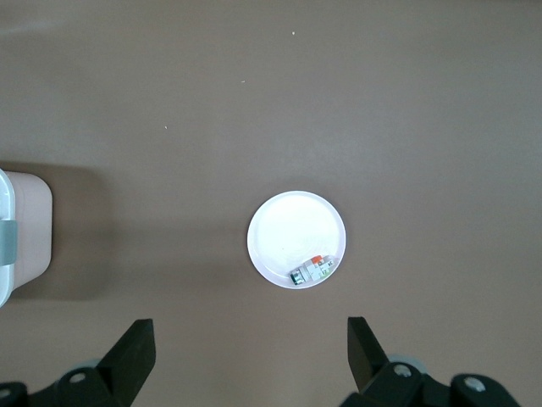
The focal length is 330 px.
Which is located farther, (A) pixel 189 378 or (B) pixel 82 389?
(A) pixel 189 378

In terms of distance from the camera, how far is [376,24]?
60.6 centimetres

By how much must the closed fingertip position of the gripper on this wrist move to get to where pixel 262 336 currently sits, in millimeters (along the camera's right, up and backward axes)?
(-9, -198, -478)

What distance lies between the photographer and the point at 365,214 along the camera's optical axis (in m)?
0.629

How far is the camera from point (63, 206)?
62.0cm

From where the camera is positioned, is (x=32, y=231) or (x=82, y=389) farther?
(x=32, y=231)

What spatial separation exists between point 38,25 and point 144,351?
2.333ft

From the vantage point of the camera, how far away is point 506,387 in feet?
2.149

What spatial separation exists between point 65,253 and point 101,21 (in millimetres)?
439

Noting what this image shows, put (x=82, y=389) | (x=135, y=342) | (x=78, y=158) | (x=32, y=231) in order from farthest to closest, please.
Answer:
(x=78, y=158), (x=32, y=231), (x=135, y=342), (x=82, y=389)

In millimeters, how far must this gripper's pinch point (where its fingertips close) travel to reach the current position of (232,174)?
477

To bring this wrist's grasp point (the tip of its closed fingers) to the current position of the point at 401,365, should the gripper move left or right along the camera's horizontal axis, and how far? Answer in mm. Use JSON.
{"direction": "right", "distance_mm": 53}

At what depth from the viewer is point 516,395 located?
65.6cm

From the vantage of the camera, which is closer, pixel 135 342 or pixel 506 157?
pixel 135 342

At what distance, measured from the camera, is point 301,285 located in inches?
24.20

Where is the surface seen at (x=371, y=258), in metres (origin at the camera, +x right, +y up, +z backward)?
(0.191, -0.103, -0.635)

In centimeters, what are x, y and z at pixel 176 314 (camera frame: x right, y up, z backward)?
(-18.8, -21.3, -63.7)

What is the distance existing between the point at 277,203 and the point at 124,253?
1.012ft

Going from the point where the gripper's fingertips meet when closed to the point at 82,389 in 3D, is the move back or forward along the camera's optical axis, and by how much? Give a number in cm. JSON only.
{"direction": "back", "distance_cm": 6.6}

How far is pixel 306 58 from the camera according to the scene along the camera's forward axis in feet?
1.995

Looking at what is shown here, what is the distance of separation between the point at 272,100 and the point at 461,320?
1.868ft

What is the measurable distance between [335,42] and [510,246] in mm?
519

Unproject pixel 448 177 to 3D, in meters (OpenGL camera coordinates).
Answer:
(0.338, 0.052, -0.627)

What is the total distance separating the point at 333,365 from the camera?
2.125 ft

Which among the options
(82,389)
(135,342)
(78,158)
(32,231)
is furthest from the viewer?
(78,158)

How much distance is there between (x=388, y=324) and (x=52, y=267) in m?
0.664

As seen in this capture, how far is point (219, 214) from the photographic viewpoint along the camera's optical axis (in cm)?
62.6
